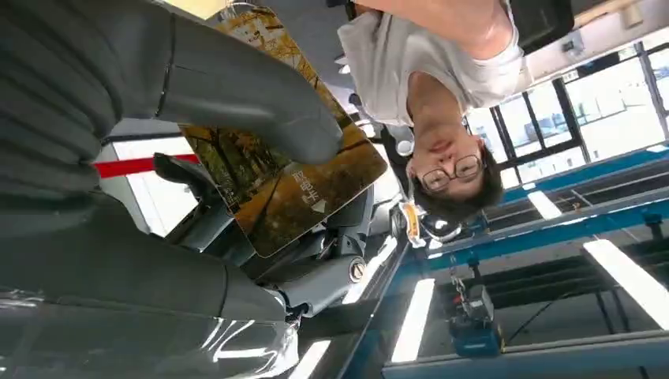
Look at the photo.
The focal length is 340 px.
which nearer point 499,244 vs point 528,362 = point 528,362
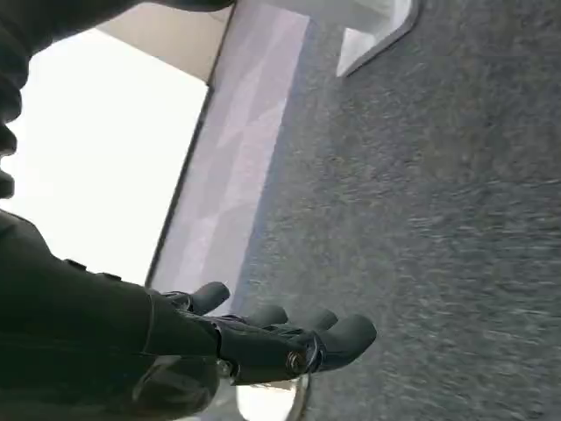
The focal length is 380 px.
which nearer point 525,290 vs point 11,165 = point 525,290
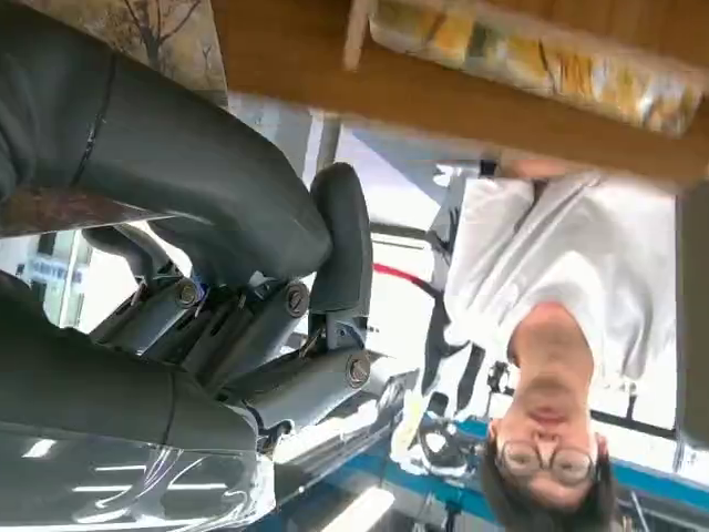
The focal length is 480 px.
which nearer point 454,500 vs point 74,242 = point 74,242
